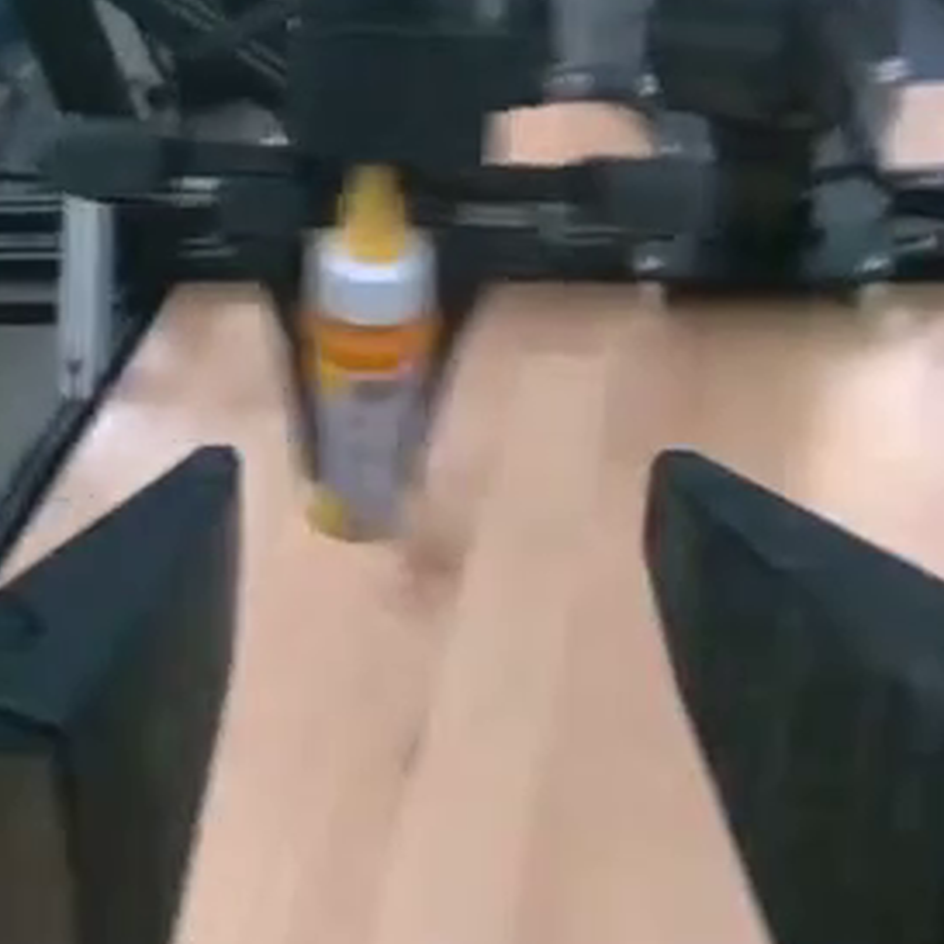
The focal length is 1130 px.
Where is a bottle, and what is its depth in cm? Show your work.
Position in the image: (368, 382)
Endpoints: (306, 352), (437, 352)
Span in pixels = 437 - 306 = 131 px
Real span: about 3.7 cm
Distance = focal length * real span / span in pixels = 1130 * 3.7 / 131 = 31.9 cm
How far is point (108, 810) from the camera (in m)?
0.070
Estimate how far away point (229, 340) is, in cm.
67.0
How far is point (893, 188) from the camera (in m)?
0.587
